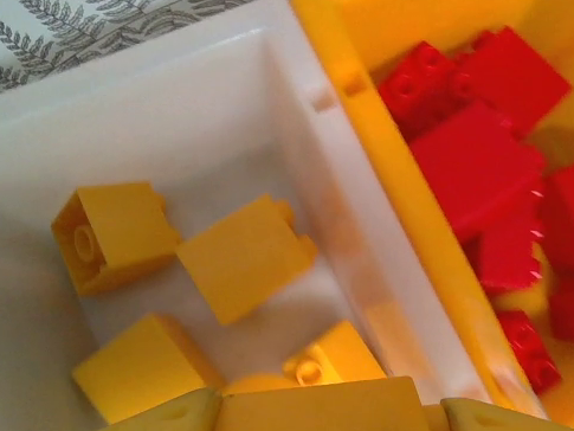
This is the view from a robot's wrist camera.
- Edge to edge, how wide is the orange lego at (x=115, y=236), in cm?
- 4 centimetres.
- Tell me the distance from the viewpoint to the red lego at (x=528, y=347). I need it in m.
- 0.17 metres.
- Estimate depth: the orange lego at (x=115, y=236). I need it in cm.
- 16 centimetres.
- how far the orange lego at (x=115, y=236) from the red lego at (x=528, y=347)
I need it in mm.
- 158 millimetres.
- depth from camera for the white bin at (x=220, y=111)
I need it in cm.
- 16 centimetres.
